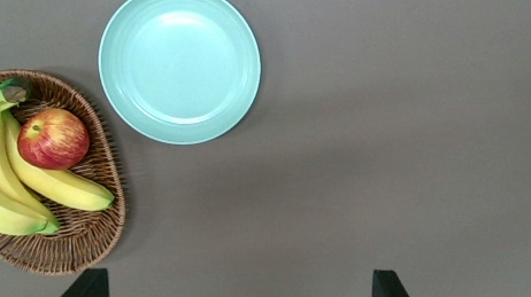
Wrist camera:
Q: With 60 centimetres more along my pointing direction, would I still be short of the plate @ (178, 55)? (yes/no)
A: no
Q: Report the horizontal and vertical correction that brings the gripper in line with the plate @ (178, 55). Give it in cm. Digits only. Positive means left and up.
A: (+10.7, +9.8)
Q: how far ahead of the gripper tips is the apple along its axis
Give it in cm. Digits only.
A: 34.9
Q: How far left/right must the TCP travel to sit in line with the apple? Give it in cm. Digits only. Positive means left.
A: +24.1
